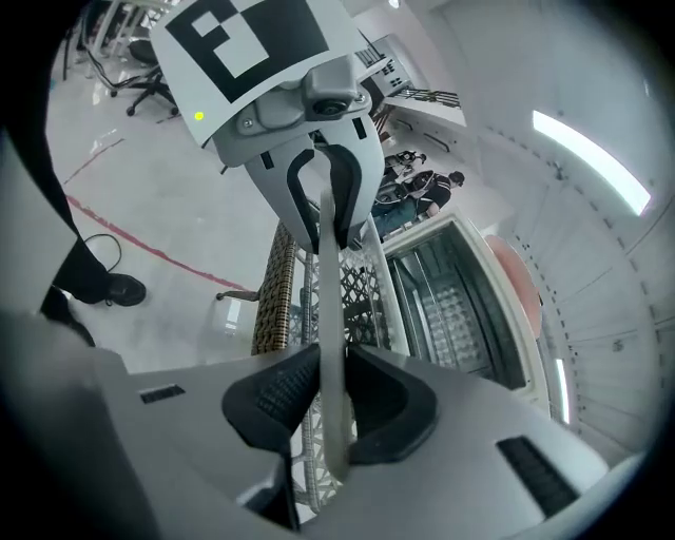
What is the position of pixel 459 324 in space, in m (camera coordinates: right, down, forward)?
(0.346, 0.159, 0.377)

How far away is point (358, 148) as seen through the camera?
0.104 m

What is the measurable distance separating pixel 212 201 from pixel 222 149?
102.4 centimetres

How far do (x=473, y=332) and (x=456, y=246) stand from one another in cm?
24.8

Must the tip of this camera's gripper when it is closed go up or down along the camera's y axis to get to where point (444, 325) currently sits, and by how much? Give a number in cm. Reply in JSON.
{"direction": "down", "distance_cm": 11.6}

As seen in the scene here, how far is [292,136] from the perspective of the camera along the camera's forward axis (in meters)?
0.088

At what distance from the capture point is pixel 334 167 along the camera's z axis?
14.7cm

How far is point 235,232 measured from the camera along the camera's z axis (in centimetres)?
85.8

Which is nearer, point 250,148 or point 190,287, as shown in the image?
point 250,148

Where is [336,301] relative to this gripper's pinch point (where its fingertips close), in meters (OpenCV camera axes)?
(0.007, -0.027, 0.020)

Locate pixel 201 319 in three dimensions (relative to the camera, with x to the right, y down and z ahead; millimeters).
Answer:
(-569, 213, 540)

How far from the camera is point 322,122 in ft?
0.290

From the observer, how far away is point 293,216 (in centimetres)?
12.5

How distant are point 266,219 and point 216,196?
38.3 centimetres

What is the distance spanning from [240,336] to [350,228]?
75.5 centimetres

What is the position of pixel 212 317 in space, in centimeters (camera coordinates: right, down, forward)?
(-54.1, 21.6, 57.7)

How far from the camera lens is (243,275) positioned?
0.795 metres

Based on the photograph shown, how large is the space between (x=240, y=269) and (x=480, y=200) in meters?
3.911

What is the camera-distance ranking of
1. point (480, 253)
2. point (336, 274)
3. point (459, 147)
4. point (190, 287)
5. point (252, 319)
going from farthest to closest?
point (459, 147)
point (252, 319)
point (190, 287)
point (480, 253)
point (336, 274)

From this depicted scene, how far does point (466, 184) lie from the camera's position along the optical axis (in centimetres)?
263.3

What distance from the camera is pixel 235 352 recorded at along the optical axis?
0.587m

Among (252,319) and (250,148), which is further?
(252,319)

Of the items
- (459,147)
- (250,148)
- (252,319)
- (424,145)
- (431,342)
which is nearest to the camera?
(250,148)

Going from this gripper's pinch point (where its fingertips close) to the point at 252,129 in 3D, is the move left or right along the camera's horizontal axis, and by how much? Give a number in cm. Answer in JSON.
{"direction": "left", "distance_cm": 4.9}

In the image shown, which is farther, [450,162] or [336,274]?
[450,162]

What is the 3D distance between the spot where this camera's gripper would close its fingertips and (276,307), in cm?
10.0

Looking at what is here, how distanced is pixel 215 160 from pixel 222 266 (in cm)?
85.6
